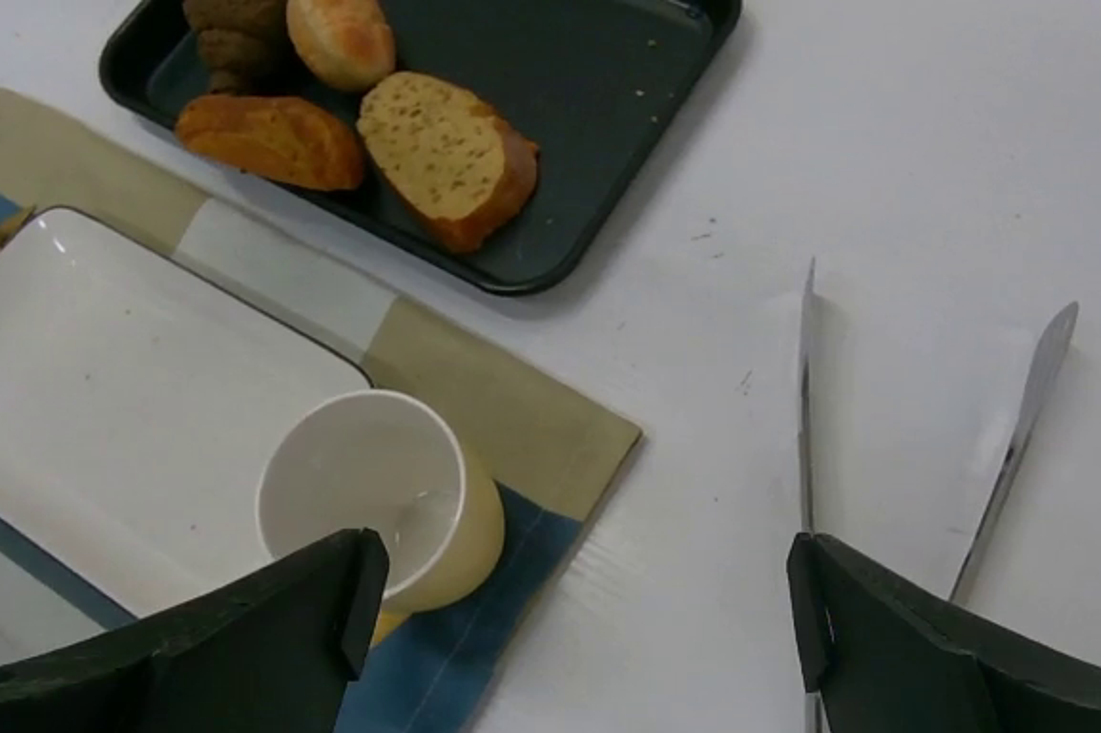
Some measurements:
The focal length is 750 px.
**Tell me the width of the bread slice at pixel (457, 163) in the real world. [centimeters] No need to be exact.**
7

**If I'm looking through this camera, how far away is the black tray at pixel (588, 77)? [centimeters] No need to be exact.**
44

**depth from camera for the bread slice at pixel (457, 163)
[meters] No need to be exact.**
0.40

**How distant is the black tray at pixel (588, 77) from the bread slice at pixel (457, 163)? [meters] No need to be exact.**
0.10

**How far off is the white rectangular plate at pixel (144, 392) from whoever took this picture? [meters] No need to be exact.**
0.40

